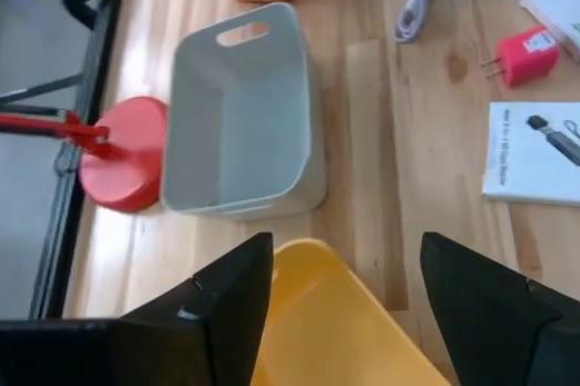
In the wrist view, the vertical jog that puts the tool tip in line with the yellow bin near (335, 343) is 177 millimeters down.
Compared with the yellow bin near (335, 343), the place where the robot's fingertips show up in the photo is higher.
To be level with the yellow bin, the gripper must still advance 151 millimeters.
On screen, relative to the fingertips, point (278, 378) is lower.
